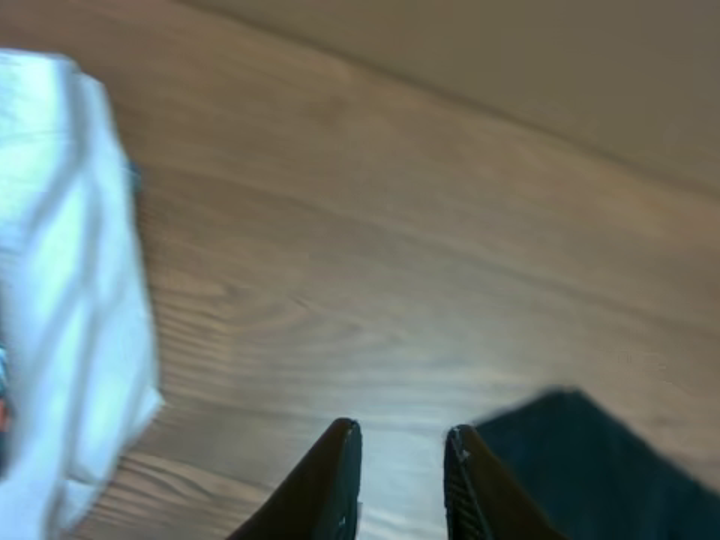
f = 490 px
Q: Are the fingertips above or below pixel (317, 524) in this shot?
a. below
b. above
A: b
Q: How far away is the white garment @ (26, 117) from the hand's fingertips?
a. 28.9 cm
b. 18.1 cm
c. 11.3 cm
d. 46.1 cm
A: a
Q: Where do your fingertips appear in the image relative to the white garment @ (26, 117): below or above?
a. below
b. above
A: a
